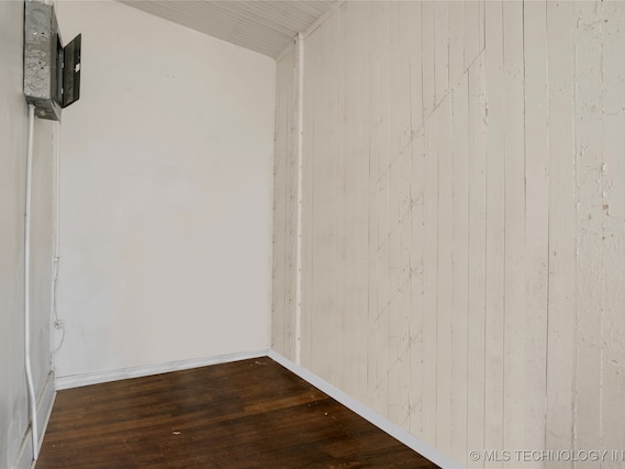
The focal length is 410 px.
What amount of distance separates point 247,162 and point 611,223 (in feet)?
8.48

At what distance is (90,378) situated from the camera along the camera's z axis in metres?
2.72

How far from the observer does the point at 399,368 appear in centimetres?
202

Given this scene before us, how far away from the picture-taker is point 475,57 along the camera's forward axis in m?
1.65

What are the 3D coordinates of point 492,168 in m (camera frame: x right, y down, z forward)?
(0.70, -0.26, 1.58)

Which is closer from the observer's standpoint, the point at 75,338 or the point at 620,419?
the point at 620,419

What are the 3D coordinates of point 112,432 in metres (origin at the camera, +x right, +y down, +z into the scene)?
(-1.01, 1.00, 2.07)

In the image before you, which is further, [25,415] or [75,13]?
[75,13]

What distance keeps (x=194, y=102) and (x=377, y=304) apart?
2.05m

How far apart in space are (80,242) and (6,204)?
1434 mm

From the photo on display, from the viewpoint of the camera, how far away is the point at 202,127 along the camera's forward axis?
10.3 feet

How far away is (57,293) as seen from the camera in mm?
2636

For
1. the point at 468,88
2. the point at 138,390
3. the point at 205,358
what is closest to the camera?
the point at 468,88

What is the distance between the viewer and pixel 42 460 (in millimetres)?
1802

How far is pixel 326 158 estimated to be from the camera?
267 centimetres

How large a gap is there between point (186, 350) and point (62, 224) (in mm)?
1220

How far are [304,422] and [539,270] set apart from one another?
1.44 meters

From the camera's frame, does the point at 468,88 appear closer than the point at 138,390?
Yes

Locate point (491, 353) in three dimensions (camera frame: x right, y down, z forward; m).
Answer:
(0.70, 0.46, 1.58)

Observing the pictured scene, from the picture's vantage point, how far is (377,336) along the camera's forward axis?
219 cm

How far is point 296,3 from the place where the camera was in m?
2.65

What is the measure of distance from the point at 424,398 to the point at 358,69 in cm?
180

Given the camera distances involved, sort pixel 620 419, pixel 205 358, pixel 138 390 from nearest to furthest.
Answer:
pixel 620 419
pixel 138 390
pixel 205 358
